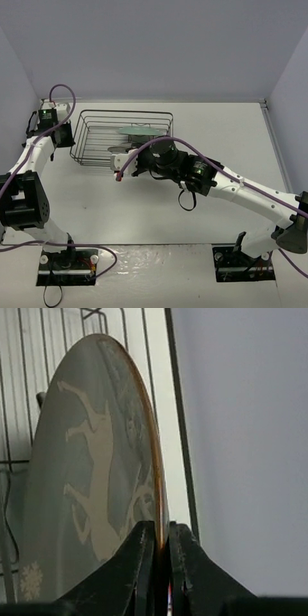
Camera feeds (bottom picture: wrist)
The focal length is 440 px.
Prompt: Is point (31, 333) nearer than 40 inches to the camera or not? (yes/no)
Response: Yes

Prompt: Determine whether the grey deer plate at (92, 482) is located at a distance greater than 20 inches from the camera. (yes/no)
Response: No

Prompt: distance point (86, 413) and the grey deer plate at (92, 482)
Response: 1.1 inches

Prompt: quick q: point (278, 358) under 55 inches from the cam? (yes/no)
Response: Yes

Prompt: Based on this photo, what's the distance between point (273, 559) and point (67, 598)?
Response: 25.2 inches

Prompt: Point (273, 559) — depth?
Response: 26.6 inches

